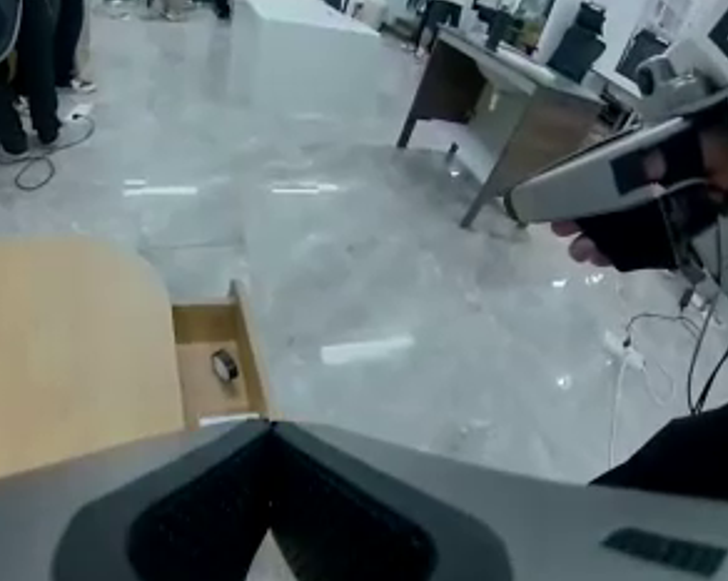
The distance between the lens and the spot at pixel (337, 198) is 66.7 in.
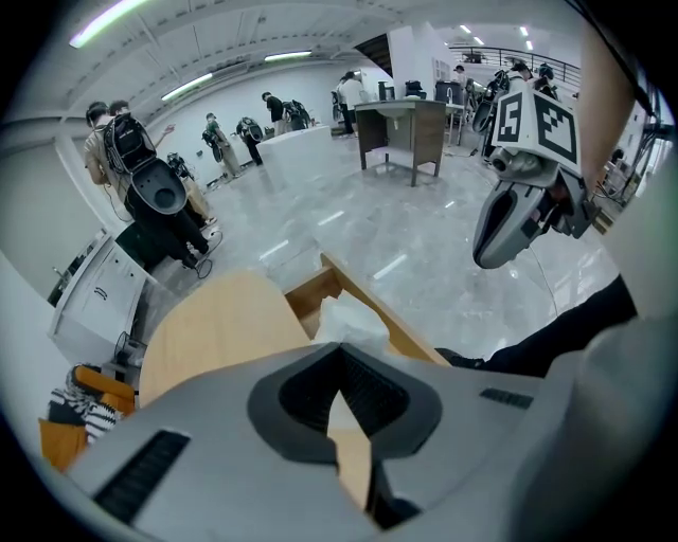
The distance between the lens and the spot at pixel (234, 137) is 123.4 in.
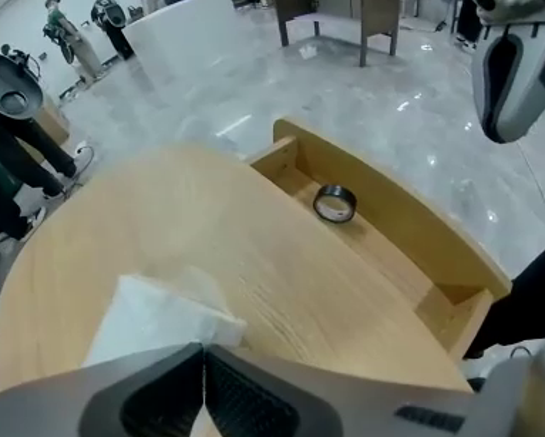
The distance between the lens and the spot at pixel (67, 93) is 110.4 in.
